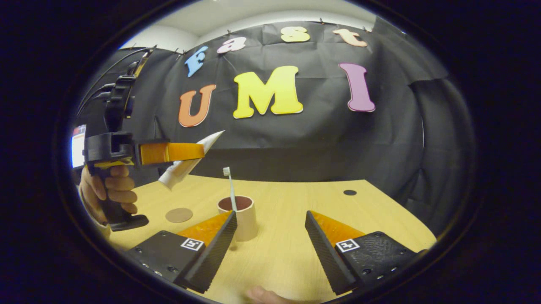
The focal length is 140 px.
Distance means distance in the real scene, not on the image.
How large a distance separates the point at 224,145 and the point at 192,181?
298 mm

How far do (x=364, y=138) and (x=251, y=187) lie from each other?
1.915 ft

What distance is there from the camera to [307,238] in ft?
0.804

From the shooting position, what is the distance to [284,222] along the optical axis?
1.048 ft

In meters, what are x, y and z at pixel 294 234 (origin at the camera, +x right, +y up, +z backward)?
(0.053, -0.212, -0.267)

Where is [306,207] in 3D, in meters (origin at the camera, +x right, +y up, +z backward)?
(0.109, -0.186, -0.395)

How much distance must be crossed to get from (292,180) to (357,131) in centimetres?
41.3

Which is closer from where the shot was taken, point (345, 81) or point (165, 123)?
point (345, 81)

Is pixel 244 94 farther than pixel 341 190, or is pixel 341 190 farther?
pixel 244 94

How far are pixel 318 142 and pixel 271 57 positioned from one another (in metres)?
0.613

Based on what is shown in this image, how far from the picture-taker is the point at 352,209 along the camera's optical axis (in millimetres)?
334

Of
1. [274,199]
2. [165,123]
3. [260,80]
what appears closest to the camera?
[274,199]

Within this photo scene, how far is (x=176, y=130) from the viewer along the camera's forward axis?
0.756 m

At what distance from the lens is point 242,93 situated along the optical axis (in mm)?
648

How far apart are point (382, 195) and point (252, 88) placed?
2.717 feet

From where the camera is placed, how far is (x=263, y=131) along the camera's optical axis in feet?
2.078

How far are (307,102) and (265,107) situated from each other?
0.206m

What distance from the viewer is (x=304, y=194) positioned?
494 mm

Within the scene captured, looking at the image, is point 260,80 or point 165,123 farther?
point 165,123

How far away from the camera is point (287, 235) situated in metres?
0.266

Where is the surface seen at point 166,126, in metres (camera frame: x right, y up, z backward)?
(-0.774, 0.244, -0.745)

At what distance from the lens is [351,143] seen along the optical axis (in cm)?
54.4

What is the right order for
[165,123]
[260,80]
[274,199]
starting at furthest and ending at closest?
[165,123], [260,80], [274,199]
